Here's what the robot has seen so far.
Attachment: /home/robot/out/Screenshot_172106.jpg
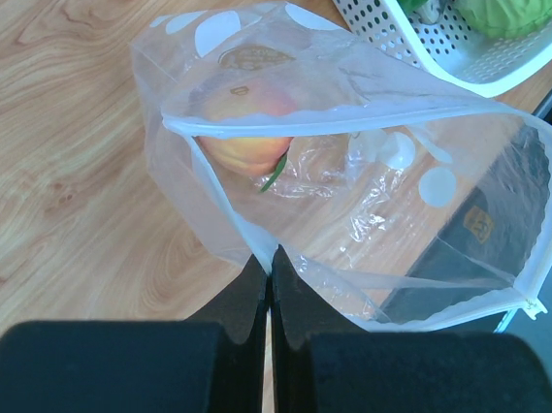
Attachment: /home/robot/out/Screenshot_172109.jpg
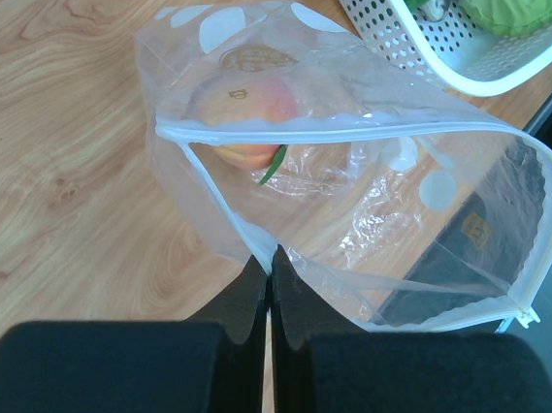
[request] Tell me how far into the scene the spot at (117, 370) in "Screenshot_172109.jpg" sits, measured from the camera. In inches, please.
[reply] 1.2
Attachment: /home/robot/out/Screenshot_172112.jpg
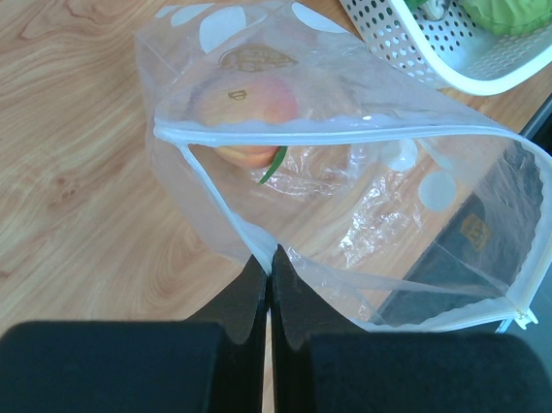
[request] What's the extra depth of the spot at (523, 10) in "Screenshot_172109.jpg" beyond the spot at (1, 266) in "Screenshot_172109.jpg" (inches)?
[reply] 2.6
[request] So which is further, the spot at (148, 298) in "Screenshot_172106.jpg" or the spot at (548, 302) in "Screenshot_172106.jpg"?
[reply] spot at (548, 302) in "Screenshot_172106.jpg"
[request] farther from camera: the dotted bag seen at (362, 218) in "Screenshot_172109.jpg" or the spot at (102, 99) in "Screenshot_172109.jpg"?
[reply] dotted bag seen at (362, 218) in "Screenshot_172109.jpg"
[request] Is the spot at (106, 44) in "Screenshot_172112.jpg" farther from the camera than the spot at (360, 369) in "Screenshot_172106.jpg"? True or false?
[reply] True
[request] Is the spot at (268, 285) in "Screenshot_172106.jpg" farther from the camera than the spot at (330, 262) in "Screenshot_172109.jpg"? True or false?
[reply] False
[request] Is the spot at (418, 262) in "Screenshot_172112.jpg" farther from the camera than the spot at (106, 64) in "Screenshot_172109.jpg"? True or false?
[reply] True
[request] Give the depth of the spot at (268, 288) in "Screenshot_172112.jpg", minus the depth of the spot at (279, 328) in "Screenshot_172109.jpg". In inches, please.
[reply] 1.2
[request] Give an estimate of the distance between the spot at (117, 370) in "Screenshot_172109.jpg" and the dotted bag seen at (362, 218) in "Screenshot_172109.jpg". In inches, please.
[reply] 13.7
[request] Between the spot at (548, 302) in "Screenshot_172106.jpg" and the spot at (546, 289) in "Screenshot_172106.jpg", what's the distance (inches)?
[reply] 0.6
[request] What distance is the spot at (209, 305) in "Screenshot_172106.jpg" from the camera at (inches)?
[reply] 3.5
